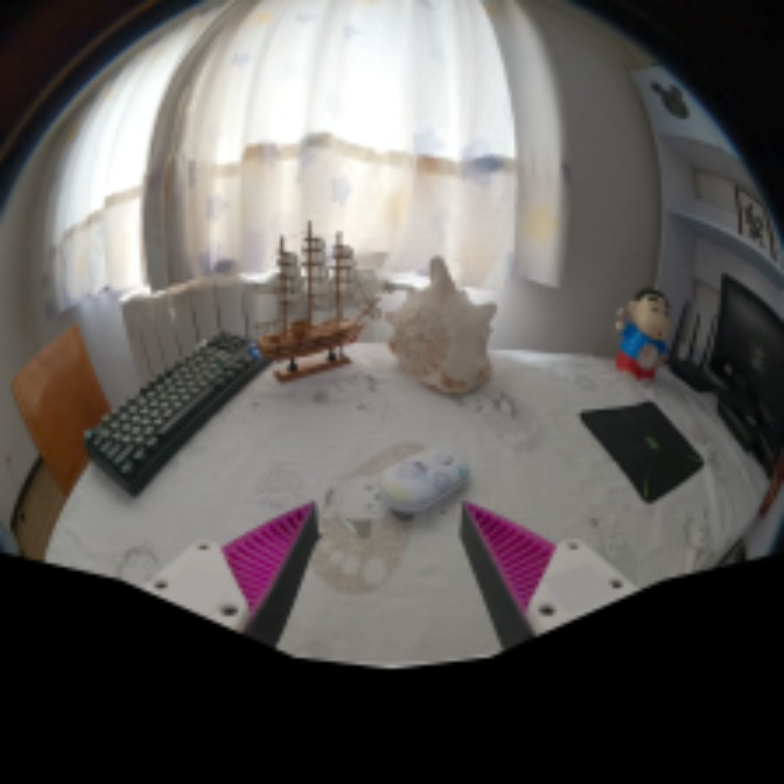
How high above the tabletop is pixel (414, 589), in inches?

0.0 inches

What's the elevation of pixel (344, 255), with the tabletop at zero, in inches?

7.3 inches

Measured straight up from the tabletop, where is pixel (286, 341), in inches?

2.7 inches

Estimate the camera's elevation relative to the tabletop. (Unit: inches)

9.6 inches

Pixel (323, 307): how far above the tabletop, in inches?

4.2 inches

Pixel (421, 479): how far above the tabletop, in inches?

1.0 inches

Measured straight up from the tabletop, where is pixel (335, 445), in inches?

0.0 inches

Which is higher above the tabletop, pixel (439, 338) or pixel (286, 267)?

Pixel (286, 267)

